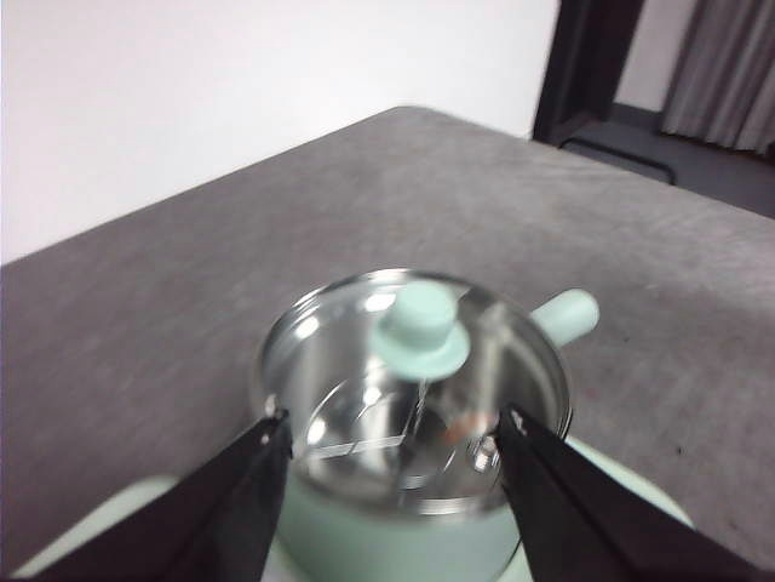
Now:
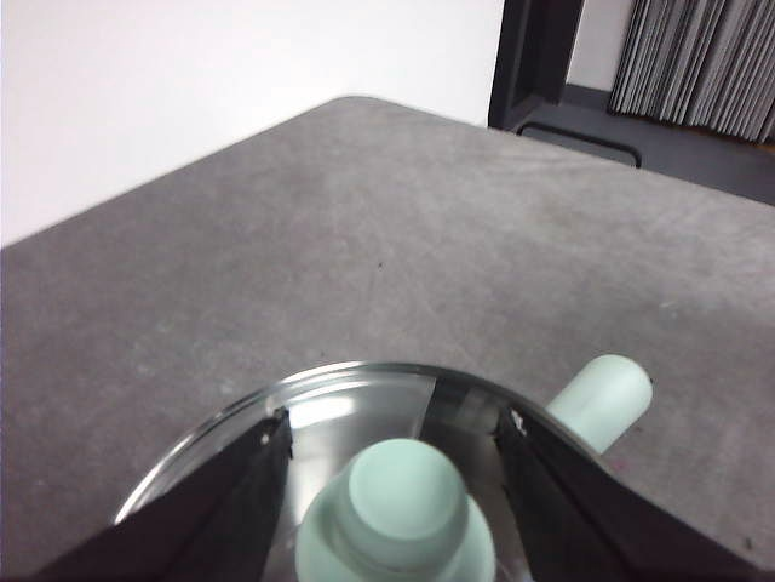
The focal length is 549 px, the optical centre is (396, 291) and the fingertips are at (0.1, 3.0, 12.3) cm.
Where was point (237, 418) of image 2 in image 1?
[334, 296]
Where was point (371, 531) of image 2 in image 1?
[410, 318]
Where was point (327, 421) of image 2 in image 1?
[384, 306]
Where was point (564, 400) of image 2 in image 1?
[537, 312]
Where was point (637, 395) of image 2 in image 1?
[587, 315]
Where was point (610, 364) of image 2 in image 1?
[572, 296]
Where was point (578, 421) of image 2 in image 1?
[543, 324]
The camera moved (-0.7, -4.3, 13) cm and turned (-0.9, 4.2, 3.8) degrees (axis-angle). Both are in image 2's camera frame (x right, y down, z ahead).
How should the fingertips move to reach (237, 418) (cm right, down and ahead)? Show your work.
In image 1: (334, 296)
Lens distortion: small
With the camera's turn undone = (334, 296) rotated by (0.9, -4.2, -3.8) degrees = (293, 293)
Parallax in y = 293 - 418 = -125 px
Pixels from centre = 293 - 291 = 2 px
Depth = (focal length * move down - pixels from centre * move ahead) / parallax = (549 * (-4.3) - 2 * 13) / (-125) = (-2360.7 - 26) / (-125) = -2386.7 / (-125) = 19.1 cm
Right of the camera = (x - centre x) * depth / focal length = (237 - 396) * 19.1 / 549 = -5.5 cm
Down from the camera = (y - centre y) * depth / focal length = (418 - 291) * 19.1 / 549 = 4.4 cm
Offset = (right, down, depth) - fingertips = (-5.5, 4.4, 19.1) - (0.1, 3.0, 12.3) = (-5.6, 1.4, 6.8) cm
Would closing now pinch that exact spot? no
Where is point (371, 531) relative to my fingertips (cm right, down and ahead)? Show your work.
In image 1: (410, 318)
Lens distortion: small
With the camera's turn undone = (410, 318) rotated by (0.9, -4.2, -3.8) degrees = (371, 310)
Parallax in y = 310 - 531 = -221 px
Pixels from centre = 310 - 291 = 19 px
Depth = (focal length * move down - pixels from centre * move ahead) / parallax = (549 * (-4.3) - 19 * 13) / (-221) = (-2360.7 - 247) / (-221) = -2607.7 / (-221) = 11.8 cm
Right of the camera = (x - centre x) * depth / focal length = (371 - 396) * 11.8 / 549 = -0.5 cm
Down from the camera = (y - centre y) * depth / focal length = (531 - 291) * 11.8 / 549 = 5.2 cm
Offset = (right, down, depth) - fingertips = (-0.5, 5.2, 11.8) - (0.1, 3.0, 12.3) = (-0.6, 2.2, -0.5) cm
Would closing now pinch that exact spot? no
